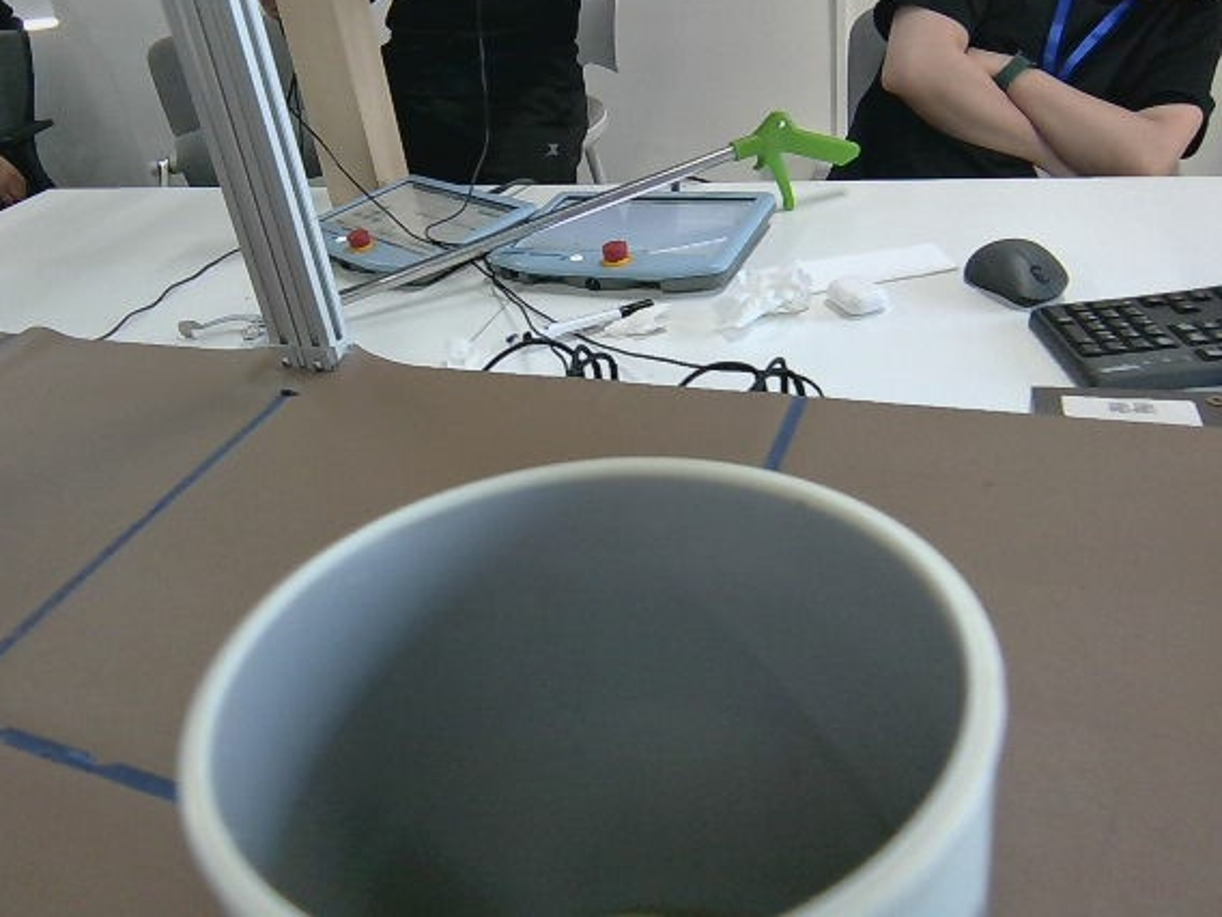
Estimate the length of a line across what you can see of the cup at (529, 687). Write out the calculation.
Actual size ≈ 8.8 cm
Edge pixels: (201, 687), (1003, 687)
Size in the image = 1003 - 201 = 802 px
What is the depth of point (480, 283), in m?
1.191
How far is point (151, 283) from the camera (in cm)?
139.4
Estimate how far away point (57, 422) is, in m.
0.839
